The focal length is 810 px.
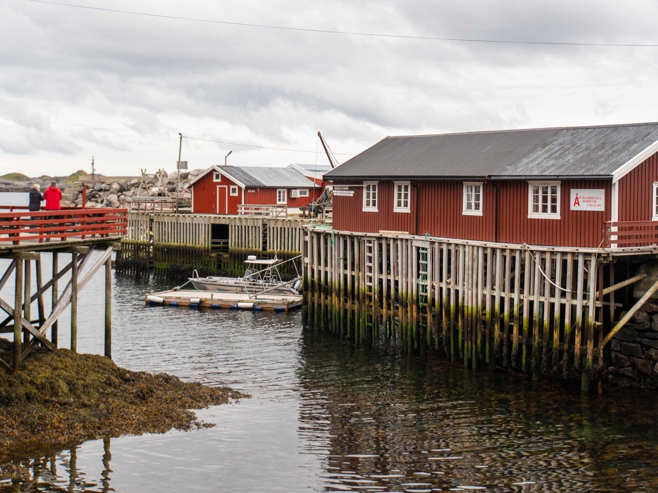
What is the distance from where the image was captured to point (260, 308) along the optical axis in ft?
137

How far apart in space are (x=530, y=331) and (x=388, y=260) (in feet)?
28.7

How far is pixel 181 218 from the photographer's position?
60431 mm

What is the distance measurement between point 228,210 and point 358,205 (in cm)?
2996

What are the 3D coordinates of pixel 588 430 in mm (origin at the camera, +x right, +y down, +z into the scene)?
(6810, 4824, 20974)

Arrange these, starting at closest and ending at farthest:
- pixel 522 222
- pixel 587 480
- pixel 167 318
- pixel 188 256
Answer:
pixel 587 480, pixel 522 222, pixel 167 318, pixel 188 256

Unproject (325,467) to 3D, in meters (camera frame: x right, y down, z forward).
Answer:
(-0.09, 5.07, 18.61)

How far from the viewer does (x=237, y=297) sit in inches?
1693

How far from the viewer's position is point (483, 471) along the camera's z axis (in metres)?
18.1

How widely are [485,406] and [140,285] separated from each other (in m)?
35.1

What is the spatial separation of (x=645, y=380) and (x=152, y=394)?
1454cm

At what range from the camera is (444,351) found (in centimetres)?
3027

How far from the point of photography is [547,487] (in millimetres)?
17198

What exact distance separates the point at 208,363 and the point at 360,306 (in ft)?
23.4

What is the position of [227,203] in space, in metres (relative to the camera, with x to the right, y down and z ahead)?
(-7.98, -3.37, 64.28)

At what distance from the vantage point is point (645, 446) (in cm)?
1962

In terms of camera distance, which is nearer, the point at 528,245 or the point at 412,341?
the point at 528,245

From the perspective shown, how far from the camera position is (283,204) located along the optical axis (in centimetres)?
6395

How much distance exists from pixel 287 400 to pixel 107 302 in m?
6.01

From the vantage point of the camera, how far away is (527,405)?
23.3 meters

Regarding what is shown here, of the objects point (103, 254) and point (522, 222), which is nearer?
point (103, 254)

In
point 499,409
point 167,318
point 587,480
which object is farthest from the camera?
point 167,318

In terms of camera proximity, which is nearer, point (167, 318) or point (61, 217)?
point (61, 217)
